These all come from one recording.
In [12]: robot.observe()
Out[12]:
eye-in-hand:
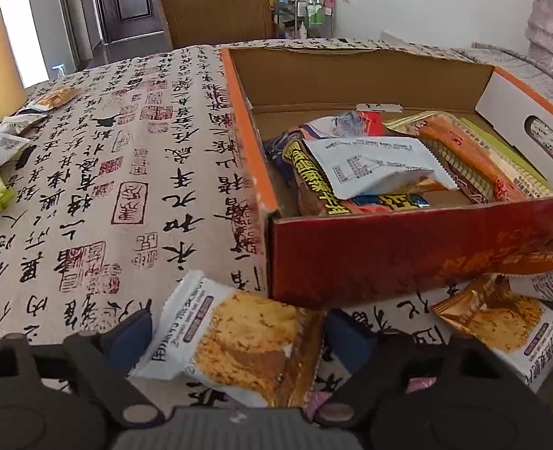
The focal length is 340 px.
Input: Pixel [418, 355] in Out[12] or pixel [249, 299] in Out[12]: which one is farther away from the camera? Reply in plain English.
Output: Comparing pixel [418, 355] in Out[12] with pixel [249, 299] in Out[12], the object at greater depth is pixel [249, 299] in Out[12].
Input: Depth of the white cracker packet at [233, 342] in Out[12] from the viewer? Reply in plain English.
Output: Along the camera's viewing axis, the white cracker packet at [233, 342] in Out[12] is 127 mm out.
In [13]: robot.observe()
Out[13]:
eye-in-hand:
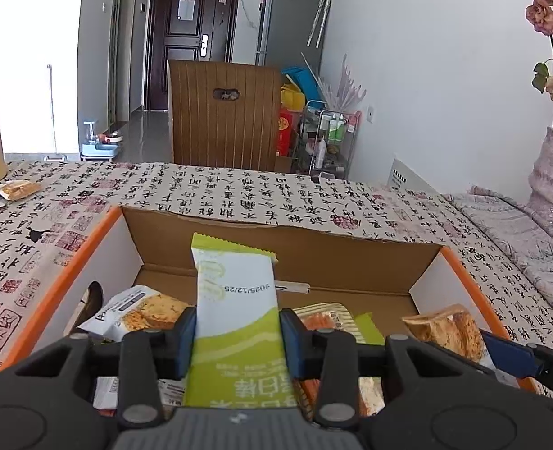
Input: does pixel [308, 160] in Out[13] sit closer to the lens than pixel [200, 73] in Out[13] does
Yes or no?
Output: No
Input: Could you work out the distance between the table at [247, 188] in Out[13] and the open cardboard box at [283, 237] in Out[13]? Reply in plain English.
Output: The 3D distance between the table at [247, 188] in Out[13] and the open cardboard box at [283, 237] in Out[13] comes to 246 mm.
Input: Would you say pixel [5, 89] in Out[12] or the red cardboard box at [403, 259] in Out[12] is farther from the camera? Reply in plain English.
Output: Between the red cardboard box at [403, 259] in Out[12] and pixel [5, 89] in Out[12], the one that lies farther from the camera is pixel [5, 89] in Out[12].
